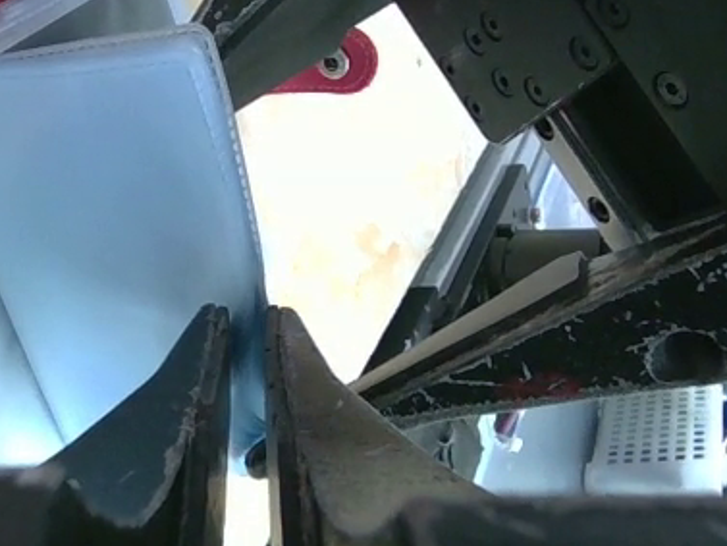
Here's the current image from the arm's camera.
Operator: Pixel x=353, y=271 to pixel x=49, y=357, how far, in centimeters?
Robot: Approximately 18.2 cm.
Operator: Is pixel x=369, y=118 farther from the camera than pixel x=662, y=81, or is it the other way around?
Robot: Pixel x=369, y=118.
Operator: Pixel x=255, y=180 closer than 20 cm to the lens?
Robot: Nope.
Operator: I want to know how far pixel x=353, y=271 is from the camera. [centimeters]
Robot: Approximately 33.4 cm.
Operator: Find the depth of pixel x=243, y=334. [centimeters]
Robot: Approximately 14.6 cm.
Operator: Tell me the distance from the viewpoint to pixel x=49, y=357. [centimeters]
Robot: Approximately 16.2 cm.
